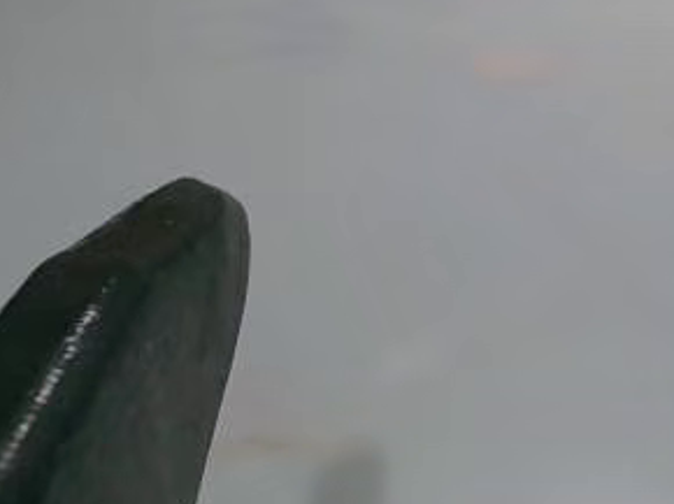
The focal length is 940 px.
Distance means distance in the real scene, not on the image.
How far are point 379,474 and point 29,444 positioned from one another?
16.0 centimetres

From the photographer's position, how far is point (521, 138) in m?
0.372

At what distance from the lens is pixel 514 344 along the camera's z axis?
0.837 feet

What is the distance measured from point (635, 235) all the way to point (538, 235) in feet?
0.107

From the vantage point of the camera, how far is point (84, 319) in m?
0.072

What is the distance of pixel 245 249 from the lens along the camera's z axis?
0.109 meters

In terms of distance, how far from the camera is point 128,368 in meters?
0.072

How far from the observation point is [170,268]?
0.081 m

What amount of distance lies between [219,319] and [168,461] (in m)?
0.018

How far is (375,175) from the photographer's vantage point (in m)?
0.348

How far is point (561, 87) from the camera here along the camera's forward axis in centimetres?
41.7

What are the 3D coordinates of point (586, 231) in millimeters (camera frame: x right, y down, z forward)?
(83, -6, 306)

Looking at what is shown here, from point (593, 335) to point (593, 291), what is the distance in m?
0.023

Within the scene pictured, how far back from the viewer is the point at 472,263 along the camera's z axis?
293mm

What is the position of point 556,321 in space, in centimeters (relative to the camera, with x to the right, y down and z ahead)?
(6.2, 2.0, 26.3)

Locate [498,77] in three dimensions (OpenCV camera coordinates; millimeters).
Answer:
(76, -81, 431)
